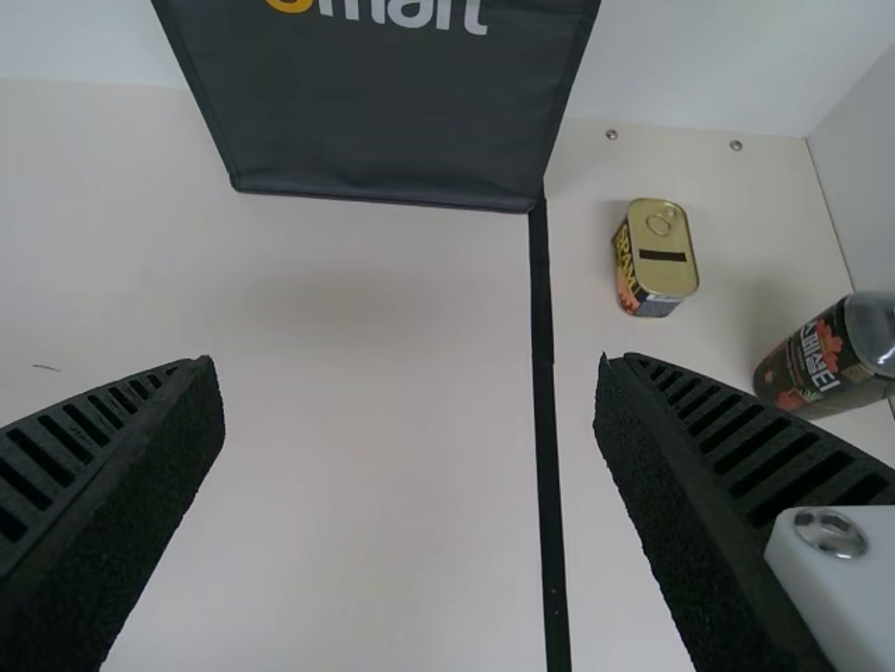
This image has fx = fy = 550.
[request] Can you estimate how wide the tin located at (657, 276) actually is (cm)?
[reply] About 6.5 centimeters, judging by the image.
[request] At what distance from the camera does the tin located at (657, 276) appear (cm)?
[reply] Approximately 46.5 centimeters.
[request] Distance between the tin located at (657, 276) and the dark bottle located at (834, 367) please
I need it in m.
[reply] Roughly 0.144 meters in a straight line.
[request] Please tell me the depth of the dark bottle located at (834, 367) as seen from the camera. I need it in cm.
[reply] Estimated at 38.8 centimeters.
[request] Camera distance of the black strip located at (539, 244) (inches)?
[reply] 20.7 inches from the camera.
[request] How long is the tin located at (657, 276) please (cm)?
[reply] My estimate is 10.8 centimeters.
